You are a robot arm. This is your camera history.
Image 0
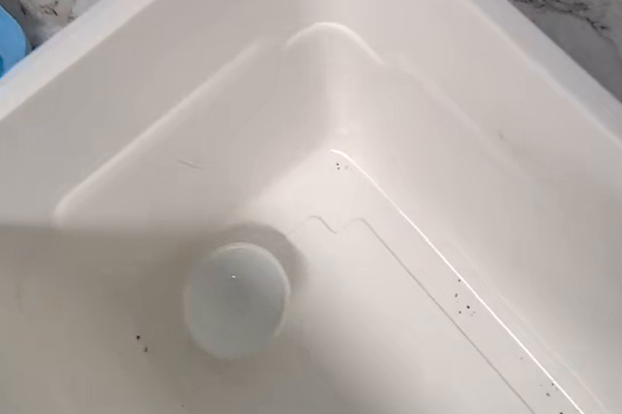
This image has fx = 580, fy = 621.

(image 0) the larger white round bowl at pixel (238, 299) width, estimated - 6.7 cm.
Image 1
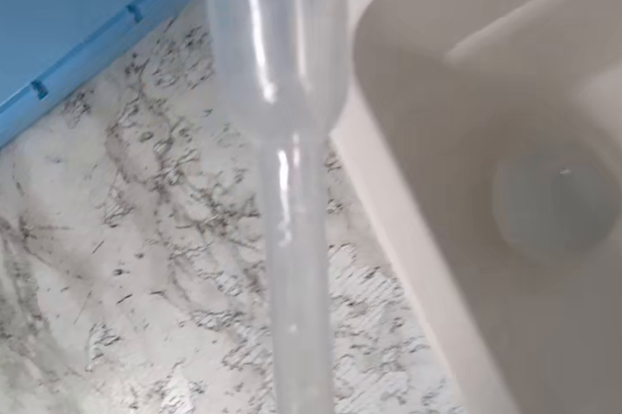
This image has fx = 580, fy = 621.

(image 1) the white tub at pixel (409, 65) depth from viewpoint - 20.7 cm.
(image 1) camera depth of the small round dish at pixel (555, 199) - 32.1 cm.
